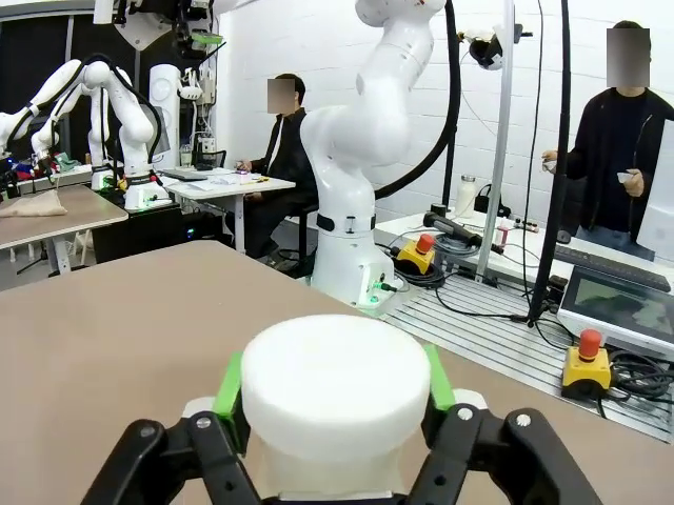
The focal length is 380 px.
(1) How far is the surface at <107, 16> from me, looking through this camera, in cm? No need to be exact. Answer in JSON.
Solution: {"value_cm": 31}
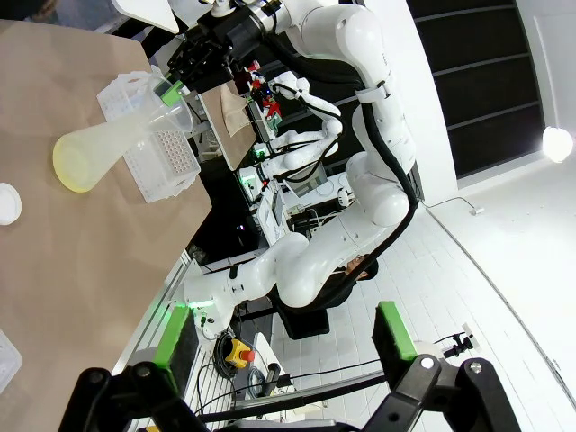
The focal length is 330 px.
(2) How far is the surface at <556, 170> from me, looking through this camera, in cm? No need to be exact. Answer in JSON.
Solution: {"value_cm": 392}
